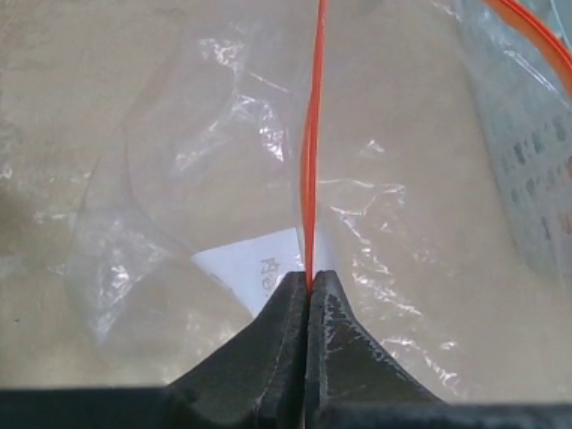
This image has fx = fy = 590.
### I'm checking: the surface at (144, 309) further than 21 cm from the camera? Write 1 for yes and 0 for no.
1

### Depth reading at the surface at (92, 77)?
35.5 cm

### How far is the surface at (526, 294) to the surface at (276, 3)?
24.5 cm

